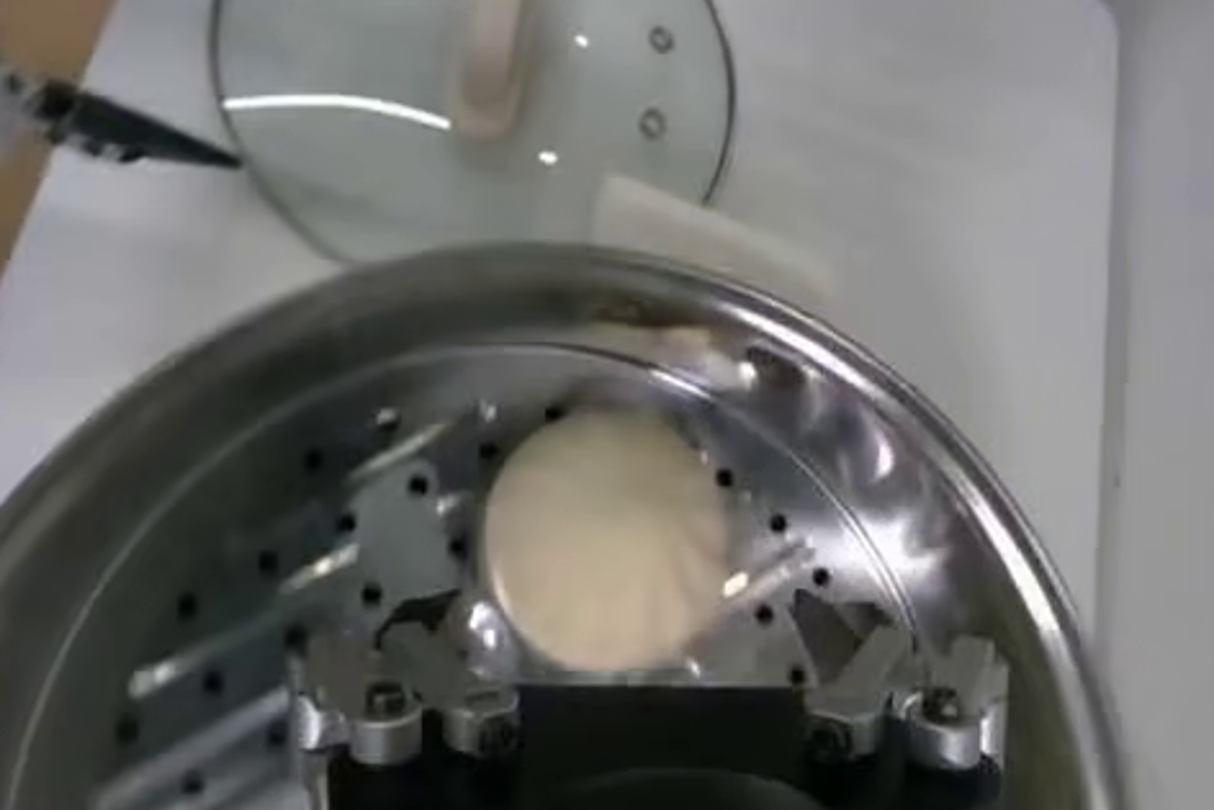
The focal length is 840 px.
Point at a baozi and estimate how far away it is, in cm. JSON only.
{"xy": [600, 546], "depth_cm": 23.6}
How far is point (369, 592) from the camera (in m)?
0.26
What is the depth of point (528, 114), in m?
0.46
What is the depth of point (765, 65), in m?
0.50
